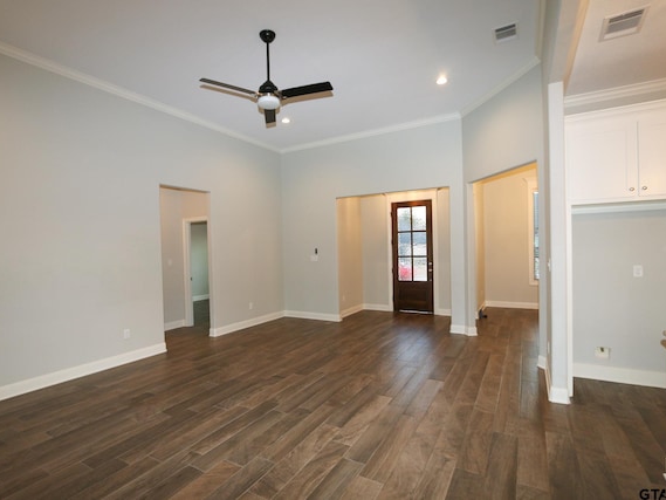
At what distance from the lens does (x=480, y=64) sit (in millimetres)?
3983

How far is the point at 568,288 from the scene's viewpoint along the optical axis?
9.96 feet

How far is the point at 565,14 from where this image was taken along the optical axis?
2038 millimetres

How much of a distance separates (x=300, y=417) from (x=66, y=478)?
5.34 ft

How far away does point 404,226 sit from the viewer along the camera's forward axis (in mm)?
7555

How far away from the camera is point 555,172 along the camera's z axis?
3021 millimetres

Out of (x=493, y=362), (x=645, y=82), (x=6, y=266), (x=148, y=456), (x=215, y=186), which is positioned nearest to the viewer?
(x=148, y=456)

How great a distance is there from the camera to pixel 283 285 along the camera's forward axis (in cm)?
719

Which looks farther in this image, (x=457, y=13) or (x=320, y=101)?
(x=320, y=101)

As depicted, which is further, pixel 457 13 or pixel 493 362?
pixel 493 362

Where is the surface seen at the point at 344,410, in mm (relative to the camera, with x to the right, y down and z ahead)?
(99, 1416, 3030)

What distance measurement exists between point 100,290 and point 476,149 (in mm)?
5409

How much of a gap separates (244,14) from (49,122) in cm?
254

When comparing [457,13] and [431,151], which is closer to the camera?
[457,13]

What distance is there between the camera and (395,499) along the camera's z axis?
6.36 feet

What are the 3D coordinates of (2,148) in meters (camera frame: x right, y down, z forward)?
(-3.32, -1.02, 3.35)

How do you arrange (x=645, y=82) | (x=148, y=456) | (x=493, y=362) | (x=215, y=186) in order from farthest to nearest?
(x=215, y=186)
(x=493, y=362)
(x=645, y=82)
(x=148, y=456)

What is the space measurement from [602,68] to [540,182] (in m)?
1.41

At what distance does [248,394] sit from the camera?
3.40m

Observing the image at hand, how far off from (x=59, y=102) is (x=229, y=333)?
13.0 ft

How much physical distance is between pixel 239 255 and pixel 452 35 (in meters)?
4.56

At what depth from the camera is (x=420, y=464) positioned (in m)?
2.26

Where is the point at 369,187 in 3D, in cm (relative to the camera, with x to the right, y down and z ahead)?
(66, -114, 632)
